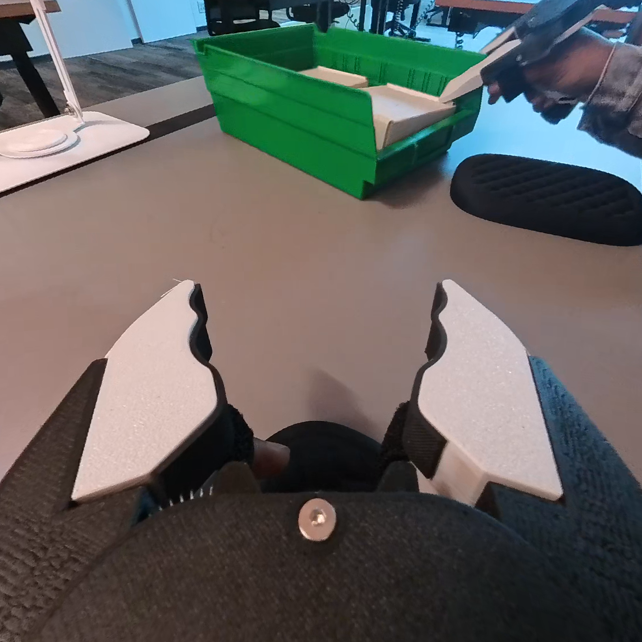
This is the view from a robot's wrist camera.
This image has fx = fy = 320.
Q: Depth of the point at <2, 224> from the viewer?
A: 294 millimetres
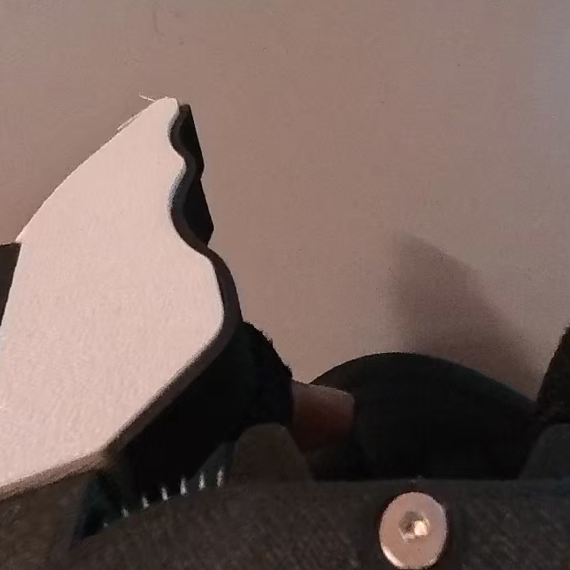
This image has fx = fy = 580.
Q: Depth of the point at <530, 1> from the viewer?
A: 244 millimetres
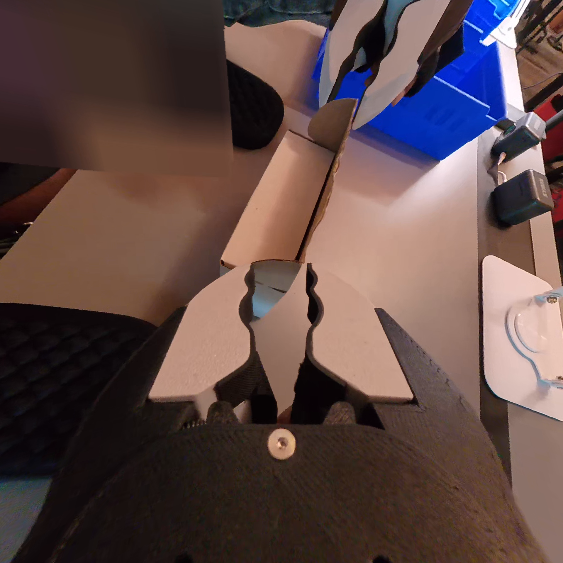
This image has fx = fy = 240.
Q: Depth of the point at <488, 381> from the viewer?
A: 323 millimetres
